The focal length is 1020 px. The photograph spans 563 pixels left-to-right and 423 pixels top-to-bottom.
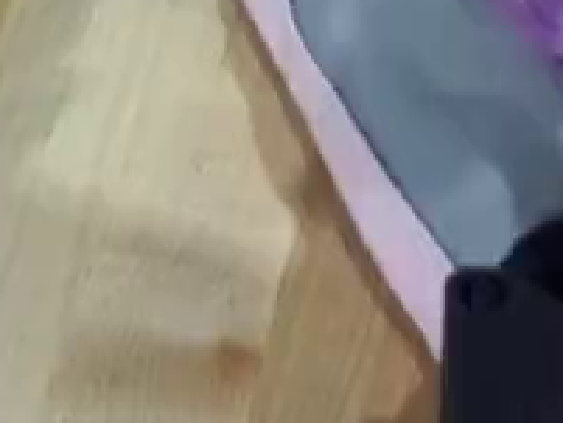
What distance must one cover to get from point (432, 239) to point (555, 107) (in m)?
0.04

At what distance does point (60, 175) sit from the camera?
0.890 ft

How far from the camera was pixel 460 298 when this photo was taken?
15.7cm

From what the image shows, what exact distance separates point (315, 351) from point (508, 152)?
0.261ft

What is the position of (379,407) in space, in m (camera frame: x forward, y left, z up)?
(0.242, -0.024, -0.046)

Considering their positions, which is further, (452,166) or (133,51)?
(133,51)

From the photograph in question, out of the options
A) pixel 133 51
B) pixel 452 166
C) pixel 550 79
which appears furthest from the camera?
pixel 133 51

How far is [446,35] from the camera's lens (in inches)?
8.54

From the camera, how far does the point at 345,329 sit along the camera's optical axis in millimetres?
252

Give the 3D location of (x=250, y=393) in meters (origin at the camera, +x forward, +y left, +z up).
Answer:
(0.243, 0.006, -0.042)

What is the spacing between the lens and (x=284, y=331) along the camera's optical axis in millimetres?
251

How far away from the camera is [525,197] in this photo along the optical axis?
191 millimetres

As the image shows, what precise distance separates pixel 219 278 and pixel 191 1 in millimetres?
90

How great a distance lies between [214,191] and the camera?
0.27 m

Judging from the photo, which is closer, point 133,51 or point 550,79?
point 550,79

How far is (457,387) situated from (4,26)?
0.20 m

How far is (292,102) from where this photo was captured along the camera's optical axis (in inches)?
11.22

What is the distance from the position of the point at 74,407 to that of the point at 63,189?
58mm

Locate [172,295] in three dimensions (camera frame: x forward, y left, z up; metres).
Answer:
(0.255, 0.026, -0.020)

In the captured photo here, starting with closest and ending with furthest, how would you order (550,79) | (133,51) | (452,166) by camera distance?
(550,79) → (452,166) → (133,51)

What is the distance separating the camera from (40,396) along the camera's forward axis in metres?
0.24

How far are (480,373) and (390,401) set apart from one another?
10.2 cm
